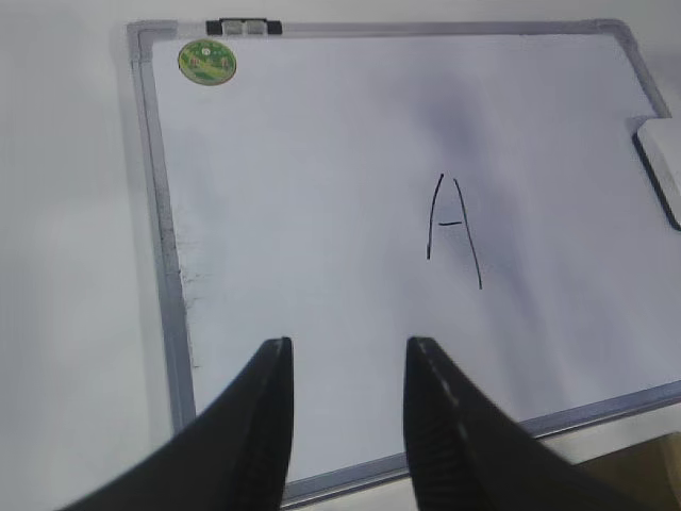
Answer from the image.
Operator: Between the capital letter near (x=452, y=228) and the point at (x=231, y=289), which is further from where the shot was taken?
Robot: the capital letter near (x=452, y=228)
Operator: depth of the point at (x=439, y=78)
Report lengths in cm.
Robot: 58.2 cm
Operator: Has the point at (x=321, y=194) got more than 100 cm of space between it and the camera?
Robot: no
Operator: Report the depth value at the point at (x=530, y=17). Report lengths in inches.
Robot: 26.0 in
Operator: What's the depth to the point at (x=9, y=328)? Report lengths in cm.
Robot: 38.8 cm
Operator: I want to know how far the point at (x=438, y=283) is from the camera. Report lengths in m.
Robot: 0.483 m
